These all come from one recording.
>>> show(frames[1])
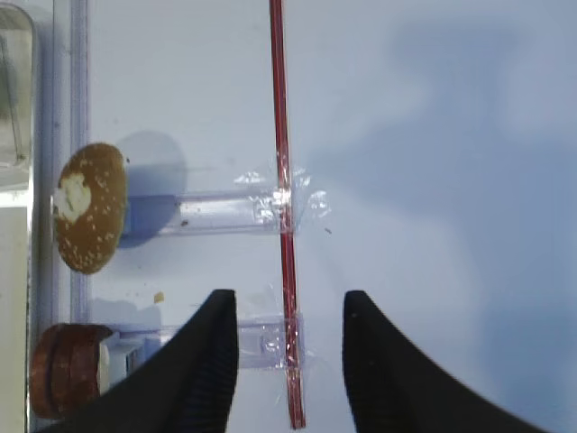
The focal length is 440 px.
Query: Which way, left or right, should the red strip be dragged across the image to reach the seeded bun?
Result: left
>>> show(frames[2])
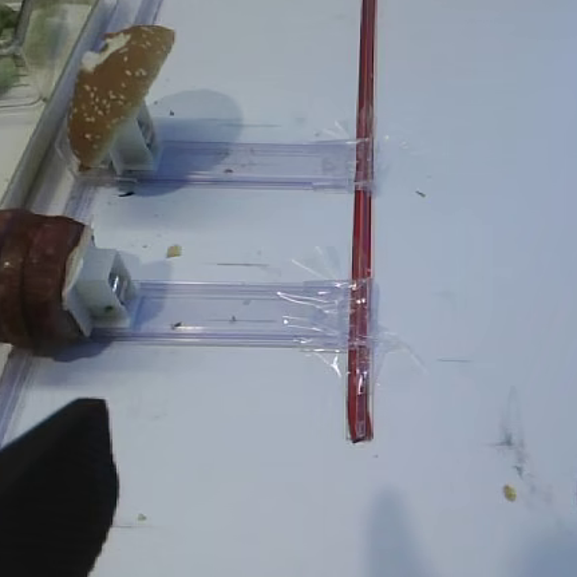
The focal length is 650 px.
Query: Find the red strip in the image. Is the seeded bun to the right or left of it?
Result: left
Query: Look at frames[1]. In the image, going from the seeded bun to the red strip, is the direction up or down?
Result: up
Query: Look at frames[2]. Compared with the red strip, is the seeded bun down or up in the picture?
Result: up
